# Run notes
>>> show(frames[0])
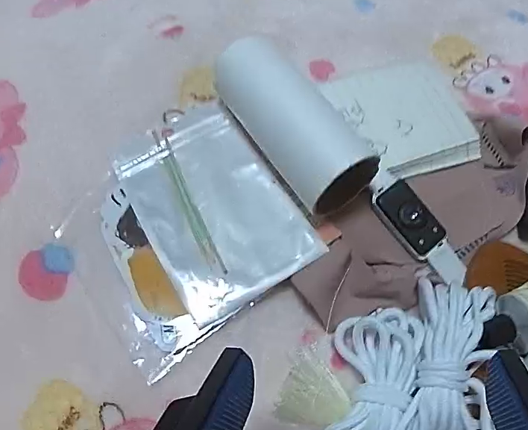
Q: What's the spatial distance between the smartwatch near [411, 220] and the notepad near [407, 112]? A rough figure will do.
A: That's roughly 0.07 m.
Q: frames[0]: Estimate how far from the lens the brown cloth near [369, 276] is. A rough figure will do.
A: It's 0.21 m away.
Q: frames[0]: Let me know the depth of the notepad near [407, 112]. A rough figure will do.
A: Maybe 0.27 m.
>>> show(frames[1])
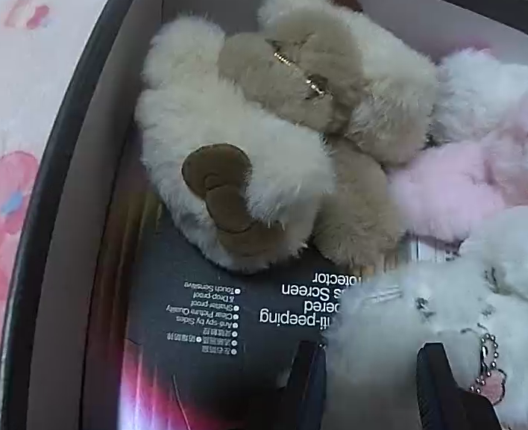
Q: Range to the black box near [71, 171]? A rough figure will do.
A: Roughly 0.10 m from the viewpoint.
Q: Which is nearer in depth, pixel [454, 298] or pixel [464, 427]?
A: Pretty sure it's pixel [464, 427].
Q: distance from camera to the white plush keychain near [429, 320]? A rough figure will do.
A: That's 0.12 m.
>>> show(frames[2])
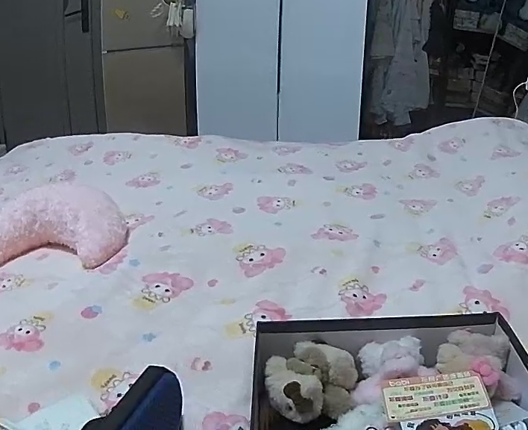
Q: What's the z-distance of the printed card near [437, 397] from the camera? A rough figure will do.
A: Roughly 0.41 m from the viewpoint.
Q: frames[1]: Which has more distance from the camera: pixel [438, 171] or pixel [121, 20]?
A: Pixel [438, 171] is deeper.
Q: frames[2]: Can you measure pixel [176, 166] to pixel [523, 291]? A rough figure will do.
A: That's roughly 0.89 m.
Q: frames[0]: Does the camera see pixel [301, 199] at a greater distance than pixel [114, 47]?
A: nope
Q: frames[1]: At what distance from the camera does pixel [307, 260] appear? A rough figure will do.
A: I'd say 0.16 m.
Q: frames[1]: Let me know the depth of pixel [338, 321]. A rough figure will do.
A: I'd estimate 0.14 m.
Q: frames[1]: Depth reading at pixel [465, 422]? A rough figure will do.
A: I'd estimate 0.08 m.
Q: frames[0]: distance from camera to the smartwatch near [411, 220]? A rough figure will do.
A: Depth: 0.24 m.
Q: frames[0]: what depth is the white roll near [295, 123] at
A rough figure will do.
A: Looks like 0.22 m.
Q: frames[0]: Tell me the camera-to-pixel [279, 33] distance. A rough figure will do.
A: Approximately 0.30 m.
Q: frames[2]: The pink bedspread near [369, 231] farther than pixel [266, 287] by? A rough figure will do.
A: 0.16 m farther.
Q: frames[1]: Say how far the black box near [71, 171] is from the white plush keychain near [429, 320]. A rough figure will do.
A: Around 0.10 m, point to point.
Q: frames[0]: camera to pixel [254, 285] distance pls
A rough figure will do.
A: 0.21 m.
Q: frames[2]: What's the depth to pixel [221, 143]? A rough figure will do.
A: I'd say 1.31 m.
